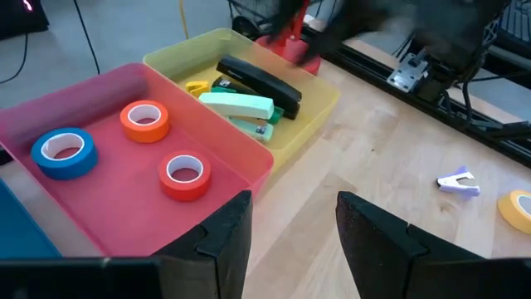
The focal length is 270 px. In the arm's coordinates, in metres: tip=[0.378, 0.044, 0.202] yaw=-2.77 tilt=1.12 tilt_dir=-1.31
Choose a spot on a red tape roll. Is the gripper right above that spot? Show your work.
Red tape roll: at (185, 177)
Going straight down, the gripper lands: below the picture
Gap right in the picture ≈ -0.073 m
Gap up in the picture ≈ 0.153 m
Picture right, in the arm's axes = (cos(yaw), sin(yaw)) = (cos(-2.77), sin(-2.77)) = (-0.932, -0.363)
Picture up, in the arm's axes = (-sin(yaw), cos(yaw)) = (0.363, -0.932)
Move = gap right * picture right + gap up * picture up = -0.073 * (-0.932, -0.363) + 0.153 * (0.363, -0.932) = (0.124, -0.116) m
New position = tip + move = (0.378, 0.044) + (0.124, -0.116) = (0.502, -0.072) m
Distance to move = sqrt(0.124^2 + (-0.116)^2) = 0.170 m
Lined up (within 0.02 m)? 0.170 >= 0.02, so no
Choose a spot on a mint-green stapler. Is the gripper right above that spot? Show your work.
Mint-green stapler: at (236, 105)
Going straight down, the gripper lands: below the picture
Gap right in the picture ≈ -0.022 m
Gap up in the picture ≈ 0.248 m
Picture right, in the arm's axes = (cos(yaw), sin(yaw)) = (cos(-2.77), sin(-2.77)) = (-0.932, -0.363)
Picture up, in the arm's axes = (-sin(yaw), cos(yaw)) = (0.363, -0.932)
Move = gap right * picture right + gap up * picture up = -0.022 * (-0.932, -0.363) + 0.248 * (0.363, -0.932) = (0.111, -0.223) m
New position = tip + move = (0.378, 0.044) + (0.111, -0.223) = (0.489, -0.179) m
Distance to move = sqrt(0.111^2 + (-0.223)^2) = 0.249 m
Lined up (within 0.02 m)? 0.249 >= 0.02, so no
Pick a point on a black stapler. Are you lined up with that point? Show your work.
Black stapler: at (257, 80)
Going straight down, the gripper lands: below the picture
Gap right in the picture ≈ 0.006 m
Gap up in the picture ≈ 0.318 m
Picture right, in the arm's axes = (cos(yaw), sin(yaw)) = (cos(-2.77), sin(-2.77)) = (-0.932, -0.363)
Picture up, in the arm's axes = (-sin(yaw), cos(yaw)) = (0.363, -0.932)
Move = gap right * picture right + gap up * picture up = 0.006 * (-0.932, -0.363) + 0.318 * (0.363, -0.932) = (0.110, -0.299) m
New position = tip + move = (0.378, 0.044) + (0.110, -0.299) = (0.488, -0.255) m
Distance to move = sqrt(0.110^2 + (-0.299)^2) = 0.319 m
Lined up (within 0.02 m)? 0.319 >= 0.02, so no
